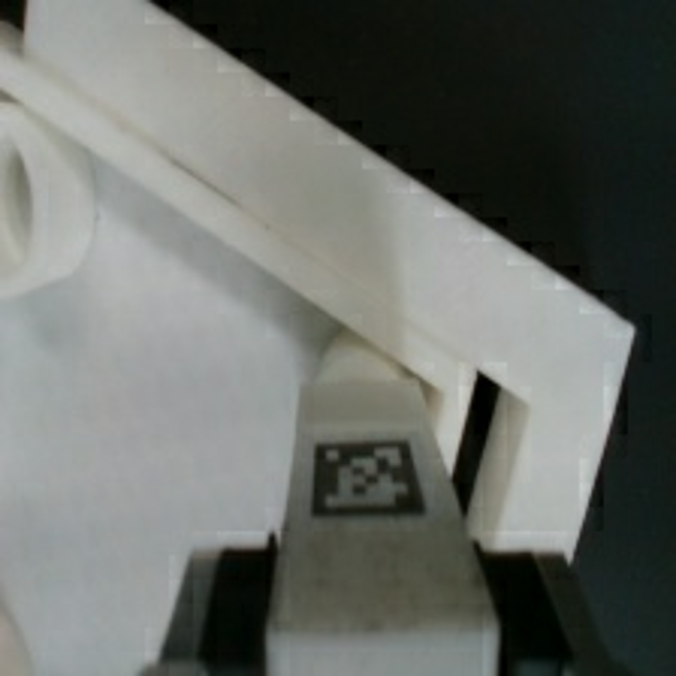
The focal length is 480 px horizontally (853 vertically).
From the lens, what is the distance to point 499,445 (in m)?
0.133

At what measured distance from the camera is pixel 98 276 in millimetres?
162

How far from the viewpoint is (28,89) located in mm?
130

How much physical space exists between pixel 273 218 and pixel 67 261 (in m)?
0.073

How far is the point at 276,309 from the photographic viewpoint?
156 mm

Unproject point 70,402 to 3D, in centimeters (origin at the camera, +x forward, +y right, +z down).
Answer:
(16.9, -9.6, 1.4)

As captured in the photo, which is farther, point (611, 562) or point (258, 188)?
point (611, 562)

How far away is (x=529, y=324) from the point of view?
0.405 ft

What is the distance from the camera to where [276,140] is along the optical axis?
124 millimetres

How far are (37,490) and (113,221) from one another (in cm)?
6.6

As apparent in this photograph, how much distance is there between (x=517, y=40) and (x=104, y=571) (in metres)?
0.173

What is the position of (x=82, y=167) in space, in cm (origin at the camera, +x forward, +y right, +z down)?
(14.8, -8.0, -2.9)

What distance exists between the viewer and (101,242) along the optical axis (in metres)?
0.160

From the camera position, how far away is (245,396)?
161 millimetres

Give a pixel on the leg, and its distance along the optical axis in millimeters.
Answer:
[354, 360], 135 millimeters

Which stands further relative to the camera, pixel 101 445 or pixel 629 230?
pixel 101 445
